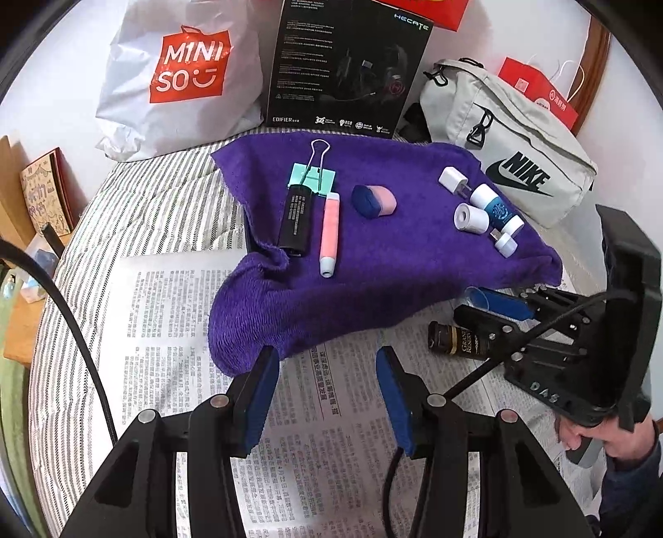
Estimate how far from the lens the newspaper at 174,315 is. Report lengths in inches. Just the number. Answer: 5.7
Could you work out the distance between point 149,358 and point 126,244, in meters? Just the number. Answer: 0.115
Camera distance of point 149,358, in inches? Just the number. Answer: 5.0
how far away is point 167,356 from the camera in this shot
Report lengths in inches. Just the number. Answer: 5.1
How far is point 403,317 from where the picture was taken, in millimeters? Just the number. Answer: 173
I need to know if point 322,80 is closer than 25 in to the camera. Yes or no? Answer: yes
